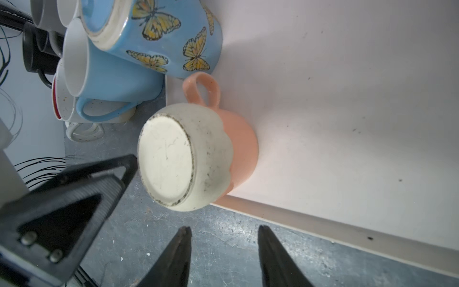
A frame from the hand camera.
If pixel size alone were used to judge real size, would that method underestimate or overestimate the peach mug near (198, 146) relative to the pale blue mug near (101, 77)?
overestimate
Starting at the camera, which would the arm touch after the longer straight move, the peach mug near (198, 146) or the pale blue mug near (101, 77)?
the pale blue mug
Working rightmost-first in the camera view, which should be grasped before the other, the peach mug near (198, 146) or the pale blue mug near (101, 77)?
the peach mug
If the pale blue mug near (101, 77) should be pushed away from the peach mug near (198, 146), do the fingers go on its left or right side in the camera image?
right
